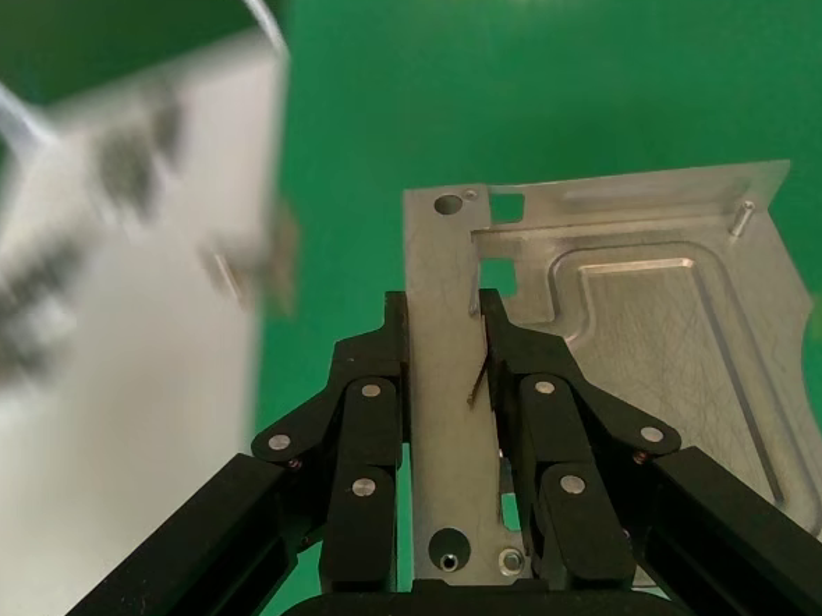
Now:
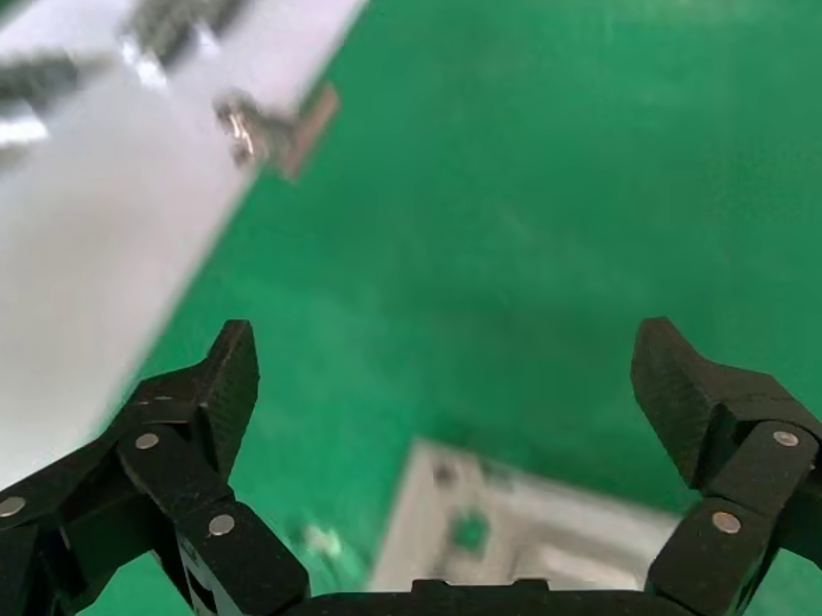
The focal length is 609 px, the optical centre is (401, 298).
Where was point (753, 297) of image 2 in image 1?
hidden
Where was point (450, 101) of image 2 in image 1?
[392, 185]
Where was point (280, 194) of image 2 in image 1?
[290, 327]
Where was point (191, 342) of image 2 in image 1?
hidden
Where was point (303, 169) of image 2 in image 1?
[297, 297]
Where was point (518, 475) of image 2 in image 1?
hidden
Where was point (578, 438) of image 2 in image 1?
hidden
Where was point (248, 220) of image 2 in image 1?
[273, 360]
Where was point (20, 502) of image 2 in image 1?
on the gripper
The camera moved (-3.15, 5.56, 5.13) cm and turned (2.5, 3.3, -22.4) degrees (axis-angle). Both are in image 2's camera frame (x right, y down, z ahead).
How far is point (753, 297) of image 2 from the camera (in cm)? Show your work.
In image 1: hidden, so can't triangulate
Estimated depth ≈ 26.1 cm
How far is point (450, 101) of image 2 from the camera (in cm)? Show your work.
In image 1: (392, 185)
Lens distortion: small
With the camera's turn undone = (392, 185) rotated by (-2.5, -3.3, 22.4) degrees = (396, 210)
Parallax in y = 210 - 101 = 109 px
Pixels from centre = 210 - 298 = -88 px
Depth = (focal length × move down - pixels from centre × move ahead) / parallax = (609 × 5.56 - (-88) × 5.13) / 109 = (3386.04 - (-451.44)) / 109 = 3837.48 / 109 = 35.2 cm
